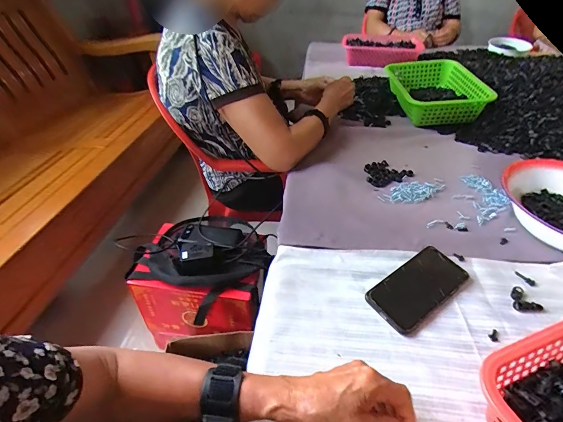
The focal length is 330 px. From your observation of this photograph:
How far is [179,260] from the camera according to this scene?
0.744 metres

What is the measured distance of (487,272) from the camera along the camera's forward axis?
0.509 metres

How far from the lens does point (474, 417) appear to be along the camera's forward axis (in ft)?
1.193

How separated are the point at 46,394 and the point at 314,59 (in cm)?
132.8

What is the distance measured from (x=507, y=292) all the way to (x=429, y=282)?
111 millimetres

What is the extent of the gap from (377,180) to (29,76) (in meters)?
1.330

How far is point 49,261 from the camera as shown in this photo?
0.790 m

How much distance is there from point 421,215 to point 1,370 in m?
0.600

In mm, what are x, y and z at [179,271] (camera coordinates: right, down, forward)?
(-222, 130, 721)

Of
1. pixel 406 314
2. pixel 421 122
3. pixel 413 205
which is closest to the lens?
pixel 406 314

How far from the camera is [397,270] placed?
0.502 m

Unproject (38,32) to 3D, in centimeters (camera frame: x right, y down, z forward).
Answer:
(-81.3, -59.7, 111.3)

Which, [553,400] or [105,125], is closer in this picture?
[553,400]

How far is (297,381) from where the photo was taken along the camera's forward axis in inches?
12.51

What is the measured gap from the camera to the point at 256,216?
0.878 meters

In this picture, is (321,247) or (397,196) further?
(397,196)

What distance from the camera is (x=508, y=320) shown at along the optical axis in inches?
17.73

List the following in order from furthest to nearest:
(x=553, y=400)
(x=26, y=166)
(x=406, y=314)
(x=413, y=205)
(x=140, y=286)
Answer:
(x=26, y=166) > (x=140, y=286) > (x=413, y=205) > (x=406, y=314) > (x=553, y=400)

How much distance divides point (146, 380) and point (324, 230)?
13.91 inches

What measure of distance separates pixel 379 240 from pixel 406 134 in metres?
0.400

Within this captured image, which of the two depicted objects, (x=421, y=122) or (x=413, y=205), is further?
(x=421, y=122)

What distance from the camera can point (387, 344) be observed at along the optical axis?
43.1cm

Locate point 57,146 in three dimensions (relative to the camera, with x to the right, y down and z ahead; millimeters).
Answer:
(-662, -191, 983)
